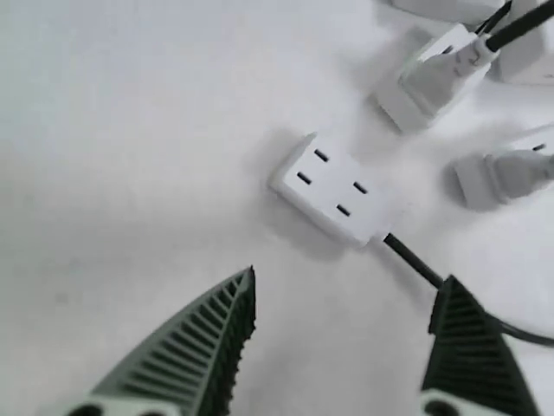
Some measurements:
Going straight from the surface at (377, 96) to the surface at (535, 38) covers 75 mm.
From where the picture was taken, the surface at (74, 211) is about 145 mm away.
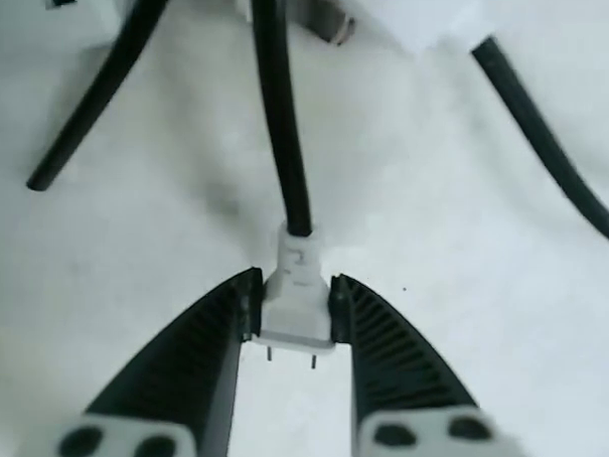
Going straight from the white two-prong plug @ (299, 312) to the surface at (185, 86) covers 63 mm.
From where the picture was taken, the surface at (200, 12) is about 103 mm away.
